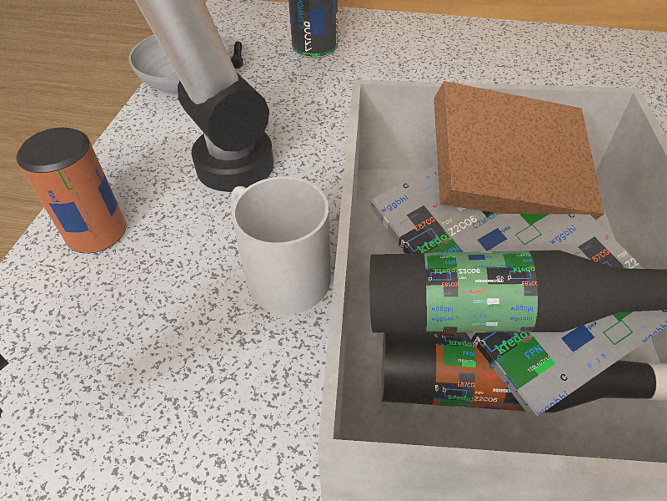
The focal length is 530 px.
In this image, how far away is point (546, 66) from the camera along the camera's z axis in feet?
2.637

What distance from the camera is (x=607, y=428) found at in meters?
0.434

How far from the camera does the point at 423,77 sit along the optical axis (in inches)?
31.05

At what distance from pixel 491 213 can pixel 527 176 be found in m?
0.042

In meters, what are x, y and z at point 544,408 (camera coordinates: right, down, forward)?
(0.151, 0.114, 0.378)

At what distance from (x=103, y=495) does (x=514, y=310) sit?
34.1 cm

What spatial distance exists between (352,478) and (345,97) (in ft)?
1.828

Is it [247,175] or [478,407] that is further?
[247,175]

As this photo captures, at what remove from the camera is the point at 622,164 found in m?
0.561

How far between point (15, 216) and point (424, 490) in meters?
1.518

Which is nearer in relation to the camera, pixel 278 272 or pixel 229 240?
pixel 278 272

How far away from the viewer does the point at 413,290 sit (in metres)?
0.371

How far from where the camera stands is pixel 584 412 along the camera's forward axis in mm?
443

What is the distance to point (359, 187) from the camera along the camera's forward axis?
0.628m

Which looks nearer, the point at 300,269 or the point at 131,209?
the point at 300,269

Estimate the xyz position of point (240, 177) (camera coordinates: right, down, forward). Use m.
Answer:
(-0.108, -0.085, 0.611)

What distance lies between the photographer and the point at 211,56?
51.4 cm
